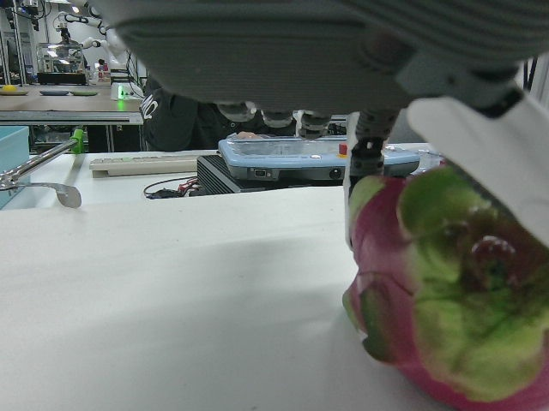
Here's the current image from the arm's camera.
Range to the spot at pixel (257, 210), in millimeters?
About 404 mm from the camera.
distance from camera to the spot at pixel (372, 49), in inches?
Approximately 3.2 in.
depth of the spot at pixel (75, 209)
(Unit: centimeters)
38.7 cm or so.
